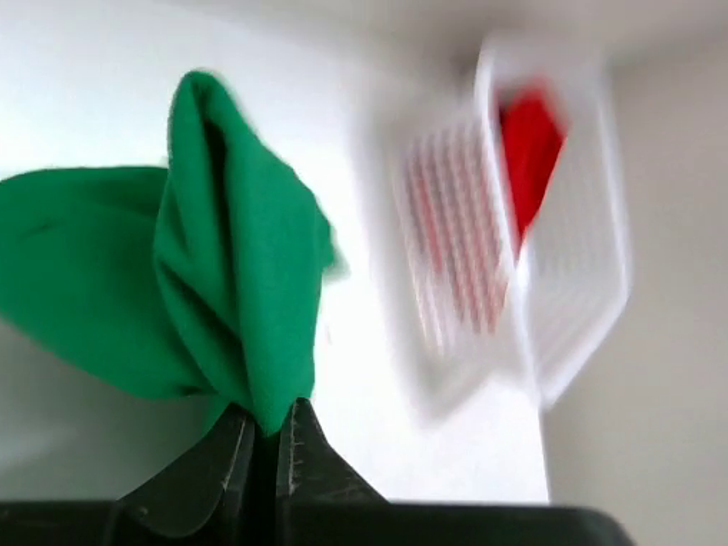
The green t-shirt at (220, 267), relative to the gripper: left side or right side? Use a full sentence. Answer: From the hand's current position, the green t-shirt at (220, 267) is to the left.
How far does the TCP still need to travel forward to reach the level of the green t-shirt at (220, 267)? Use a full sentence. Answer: The forward offset of the green t-shirt at (220, 267) from the gripper's fingertips along the gripper's axis is 0.031 metres.
